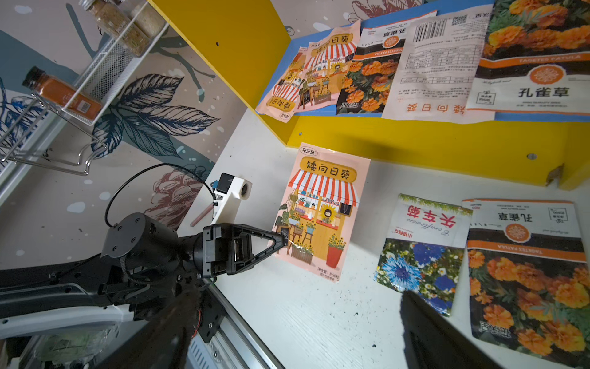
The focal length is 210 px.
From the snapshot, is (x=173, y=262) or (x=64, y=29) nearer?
(x=173, y=262)

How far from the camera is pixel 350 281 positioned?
1.187ft

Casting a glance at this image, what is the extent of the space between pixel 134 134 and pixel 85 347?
600 millimetres

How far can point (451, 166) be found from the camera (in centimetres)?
34.5

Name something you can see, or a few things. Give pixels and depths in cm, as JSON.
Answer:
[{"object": "pink seed bag", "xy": [321, 211], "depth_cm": 30.5}, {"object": "marigold bag", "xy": [523, 271], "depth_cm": 26.2}, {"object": "blue-flower bag", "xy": [421, 249], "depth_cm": 32.5}]

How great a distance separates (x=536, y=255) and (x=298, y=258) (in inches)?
11.95

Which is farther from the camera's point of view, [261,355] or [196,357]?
[196,357]

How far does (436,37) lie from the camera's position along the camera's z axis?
283mm

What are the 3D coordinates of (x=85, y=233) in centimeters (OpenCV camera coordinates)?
(-58.9, 13.5, 57.8)

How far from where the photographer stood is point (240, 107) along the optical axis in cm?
82.5

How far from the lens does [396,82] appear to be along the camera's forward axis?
0.29 m

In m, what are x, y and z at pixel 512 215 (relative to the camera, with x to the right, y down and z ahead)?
(0.300, 0.043, 0.286)

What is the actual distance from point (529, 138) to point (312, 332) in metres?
0.44

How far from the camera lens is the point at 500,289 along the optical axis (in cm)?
26.5

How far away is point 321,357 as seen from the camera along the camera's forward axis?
339mm

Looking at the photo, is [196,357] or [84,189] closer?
[196,357]

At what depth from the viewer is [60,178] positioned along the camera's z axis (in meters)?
0.52

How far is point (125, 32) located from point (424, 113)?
0.61 m
